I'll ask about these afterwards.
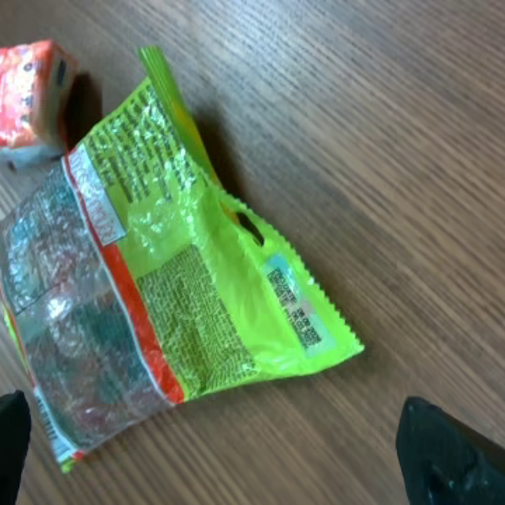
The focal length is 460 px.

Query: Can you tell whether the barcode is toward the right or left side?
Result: Left.
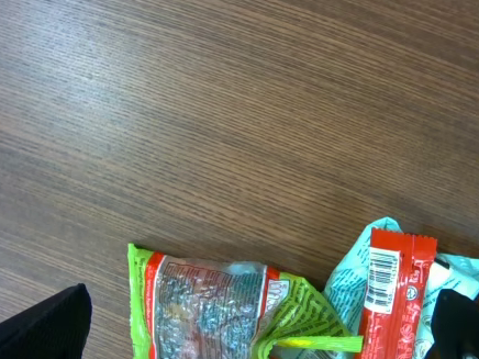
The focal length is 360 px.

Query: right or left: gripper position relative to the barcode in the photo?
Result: Left.
